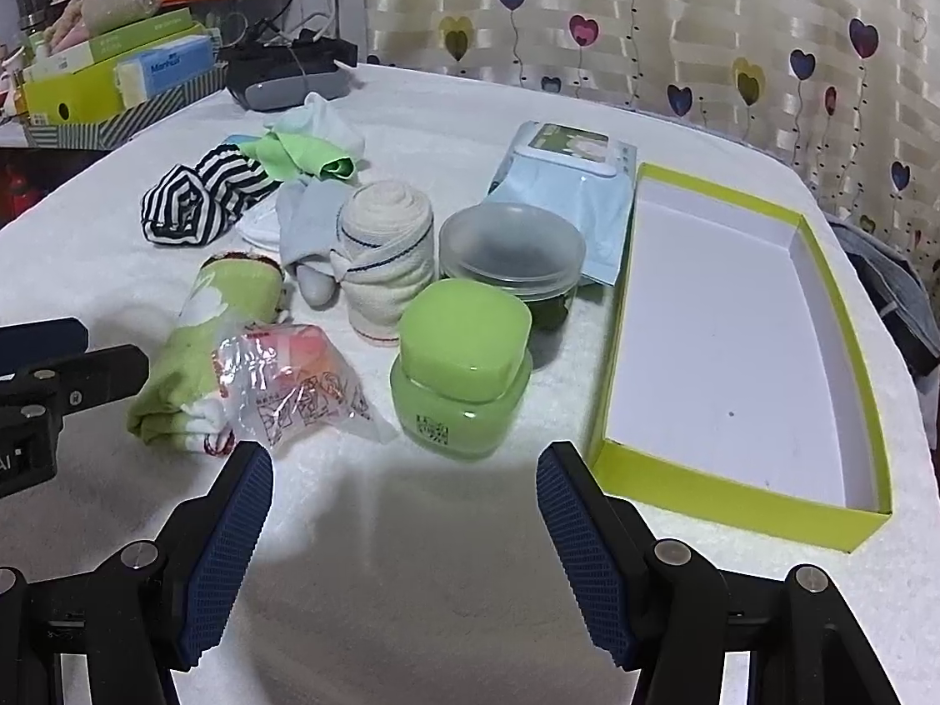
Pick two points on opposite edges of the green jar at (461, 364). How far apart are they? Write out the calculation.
Real span ≈ 7.0 cm
Opposite edges: (446, 453), (476, 282)
Span in the image = √((476 − 446)² + (453 − 282)²) = 174 px
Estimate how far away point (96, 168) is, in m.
0.46
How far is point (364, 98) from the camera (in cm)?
55.8
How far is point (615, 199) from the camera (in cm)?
26.5
